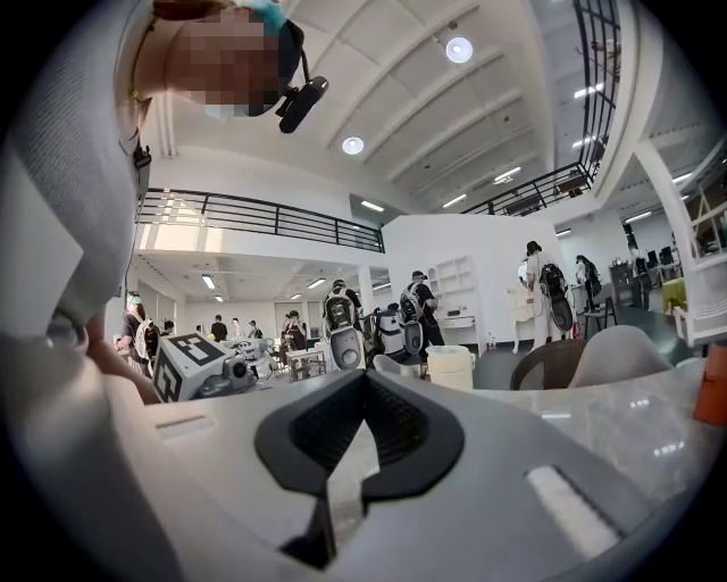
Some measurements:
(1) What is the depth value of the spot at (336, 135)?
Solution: Approx. 4.06 metres.
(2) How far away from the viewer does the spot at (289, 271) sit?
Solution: Approx. 4.05 metres.
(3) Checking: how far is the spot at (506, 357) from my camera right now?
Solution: Approx. 2.12 metres.
